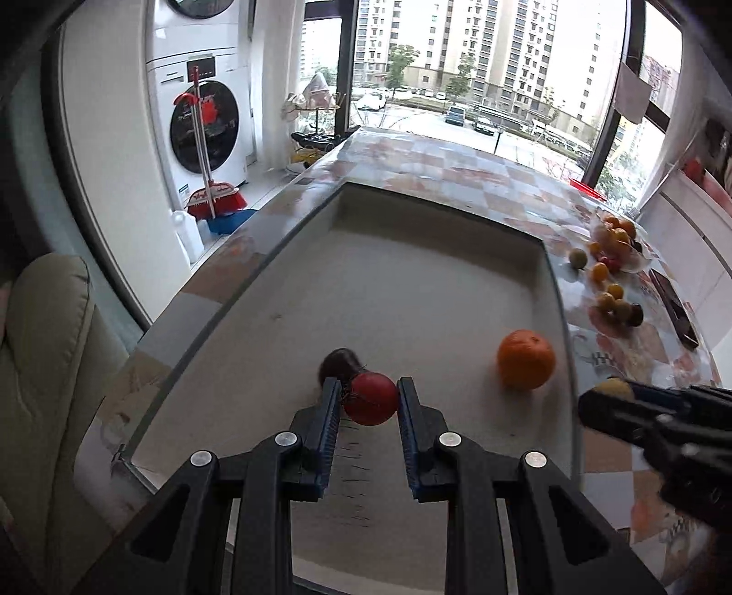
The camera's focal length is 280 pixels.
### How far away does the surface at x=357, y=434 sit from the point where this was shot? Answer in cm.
13.4 cm.

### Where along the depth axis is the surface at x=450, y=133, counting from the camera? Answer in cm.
223.0 cm.

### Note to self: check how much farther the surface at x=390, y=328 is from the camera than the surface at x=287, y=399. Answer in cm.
3.9 cm.

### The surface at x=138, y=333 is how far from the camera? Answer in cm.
71.5 cm.

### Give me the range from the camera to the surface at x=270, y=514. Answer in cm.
4.9 cm.

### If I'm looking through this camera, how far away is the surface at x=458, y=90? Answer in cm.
200.7 cm.

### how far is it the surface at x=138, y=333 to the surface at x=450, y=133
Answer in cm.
281.8 cm.

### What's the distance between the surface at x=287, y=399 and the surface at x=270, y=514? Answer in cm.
9.7 cm.

